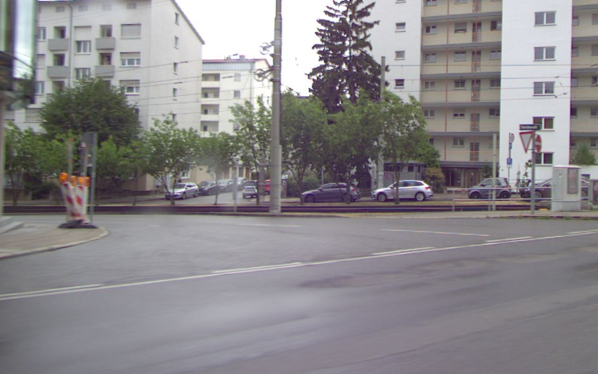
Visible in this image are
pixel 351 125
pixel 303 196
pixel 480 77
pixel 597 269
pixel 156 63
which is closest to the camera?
pixel 597 269

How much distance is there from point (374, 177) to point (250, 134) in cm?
1430

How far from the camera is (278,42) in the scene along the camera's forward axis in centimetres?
2397

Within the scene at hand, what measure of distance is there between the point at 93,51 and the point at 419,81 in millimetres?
33661

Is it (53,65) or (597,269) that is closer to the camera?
(597,269)

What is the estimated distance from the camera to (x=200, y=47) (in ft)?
218

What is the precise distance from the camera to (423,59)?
2147 inches

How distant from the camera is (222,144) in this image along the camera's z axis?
34564mm

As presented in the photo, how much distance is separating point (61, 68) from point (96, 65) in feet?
13.3

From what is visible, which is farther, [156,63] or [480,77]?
[156,63]

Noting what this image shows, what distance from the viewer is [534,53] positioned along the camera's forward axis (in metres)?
46.1

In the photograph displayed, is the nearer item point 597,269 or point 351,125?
point 597,269

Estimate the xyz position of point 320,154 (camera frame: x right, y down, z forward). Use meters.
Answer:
(1.40, -2.02, 34.69)

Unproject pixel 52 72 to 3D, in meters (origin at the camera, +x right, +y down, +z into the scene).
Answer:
(-25.67, -11.48, 56.49)

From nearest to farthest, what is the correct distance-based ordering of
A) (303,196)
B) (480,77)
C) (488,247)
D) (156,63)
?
1. (488,247)
2. (303,196)
3. (480,77)
4. (156,63)

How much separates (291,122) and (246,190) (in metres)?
17.8

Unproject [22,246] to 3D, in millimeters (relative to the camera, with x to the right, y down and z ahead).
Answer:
(-4900, 997, 9772)

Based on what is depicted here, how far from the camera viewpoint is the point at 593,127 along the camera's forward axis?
4891 centimetres

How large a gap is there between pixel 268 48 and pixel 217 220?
9933 mm

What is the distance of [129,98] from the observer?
180 feet

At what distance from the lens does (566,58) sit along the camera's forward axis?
42.7 metres

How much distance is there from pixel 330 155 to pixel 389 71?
74.3ft

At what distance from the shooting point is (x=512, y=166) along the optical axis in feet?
146
